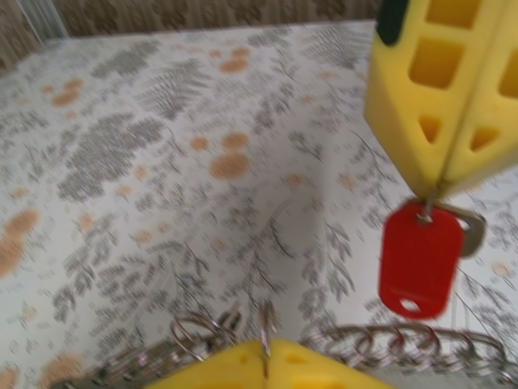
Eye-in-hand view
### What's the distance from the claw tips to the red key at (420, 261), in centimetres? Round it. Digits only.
5

